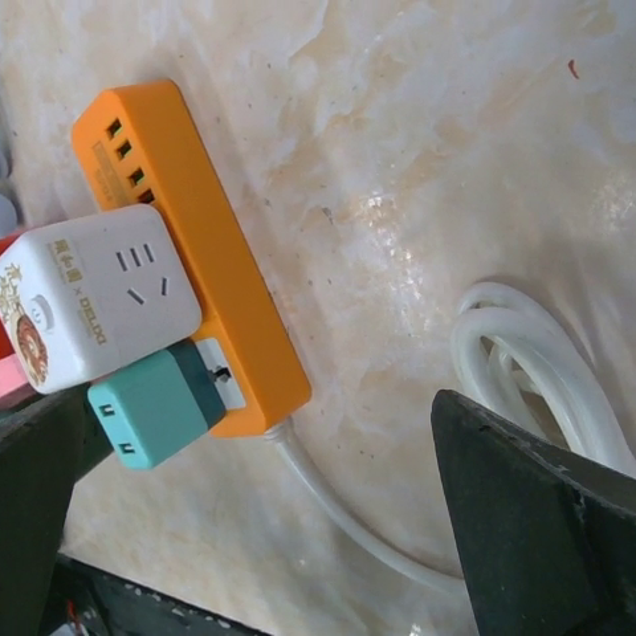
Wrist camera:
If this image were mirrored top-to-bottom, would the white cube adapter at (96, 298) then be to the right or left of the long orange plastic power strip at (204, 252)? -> Left.
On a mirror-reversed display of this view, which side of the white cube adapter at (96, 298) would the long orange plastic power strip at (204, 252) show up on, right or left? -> Left.
